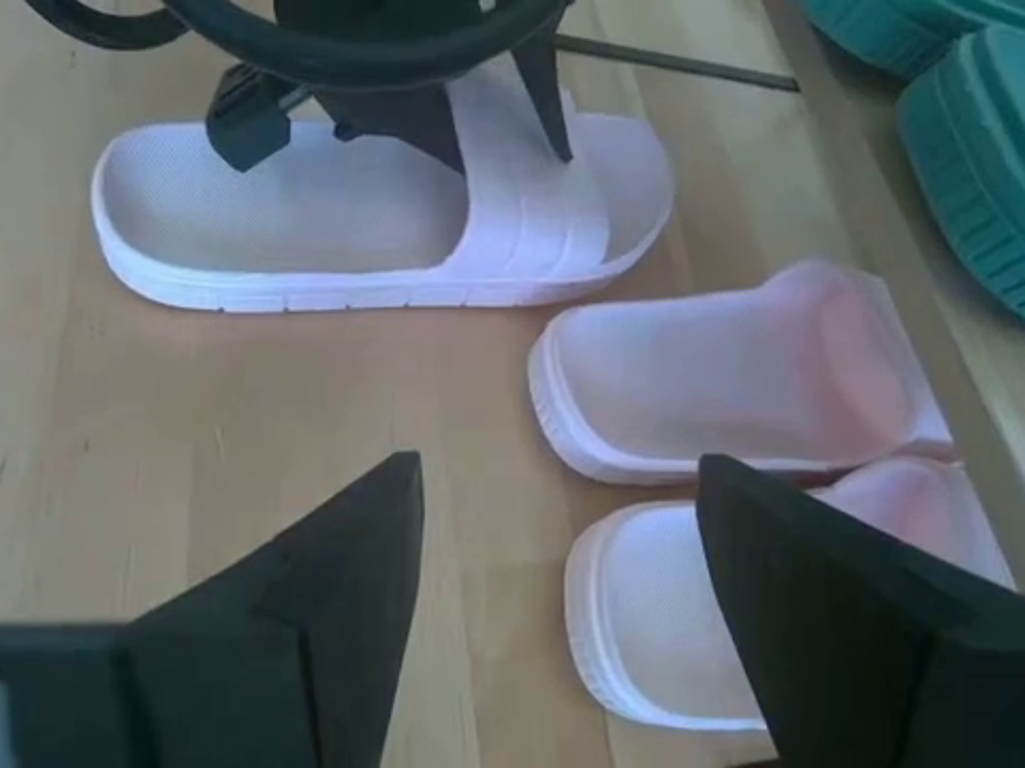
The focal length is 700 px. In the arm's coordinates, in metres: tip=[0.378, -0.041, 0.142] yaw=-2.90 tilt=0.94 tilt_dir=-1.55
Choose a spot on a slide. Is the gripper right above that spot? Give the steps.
Slide: at (379, 214)
Going straight down, the gripper lands at: (384, 665)
Gap right in the image: about -0.020 m
Gap up in the image: about 0.189 m
Image right, in the arm's axes = (cos(yaw), sin(yaw)) = (cos(-2.90), sin(-2.90)) = (-0.971, -0.239)
Image up, in the arm's axes = (-sin(yaw), cos(yaw)) = (0.239, -0.971)
Move = gap right * image right + gap up * image up = -0.020 * (-0.971, -0.239) + 0.189 * (0.239, -0.971) = (0.065, -0.179) m
Target = tip + move = (0.378, -0.041) + (0.065, -0.179) = (0.443, -0.220) m
Length of the move = sqrt(0.065^2 + (-0.179)^2) = 0.190 m
Lined up (within 0.02 m)? 0.190 >= 0.02, so no
